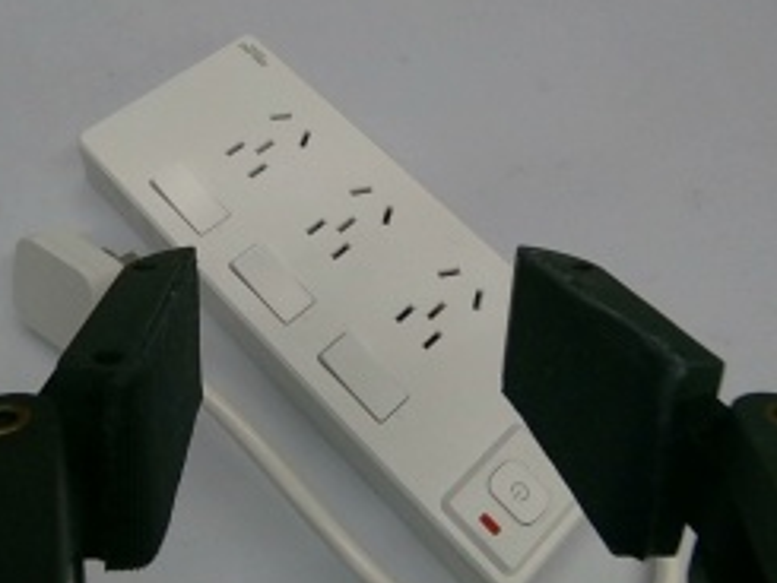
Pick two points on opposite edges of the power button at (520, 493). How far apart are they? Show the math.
Physical span: about 1.7 cm
Edge pixels: (497, 469), (539, 512)
Apparent span = sqrt((539 - 497)^2 + (512 - 469)^2) = 60 px
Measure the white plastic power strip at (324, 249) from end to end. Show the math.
Physical span: about 20.9 cm
Edge pixels: (172, 83), (573, 520)
Apparent span = sqrt((573 - 172)^2 + (520 - 83)^2) = 593 px
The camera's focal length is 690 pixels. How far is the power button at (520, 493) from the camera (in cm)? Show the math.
Distance = focal length * physical span / apparent span = 690 * 1.7 / 60 = 19.6 cm
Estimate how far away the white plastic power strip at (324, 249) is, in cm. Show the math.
Distance = focal length * physical span / apparent span = 690 * 20.9 / 593 = 24.3 cm
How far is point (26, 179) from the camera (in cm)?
27.3
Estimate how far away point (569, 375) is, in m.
0.094
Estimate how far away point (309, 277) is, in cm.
23.7
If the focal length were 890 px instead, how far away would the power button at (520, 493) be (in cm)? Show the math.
Distance = focal length * physical span / apparent span = 890 * 1.7 / 60 = 25.2 cm
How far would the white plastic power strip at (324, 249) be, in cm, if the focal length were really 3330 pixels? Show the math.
Distance = focal length * physical span / apparent span = 3330 * 20.9 / 593 = 117.4 cm
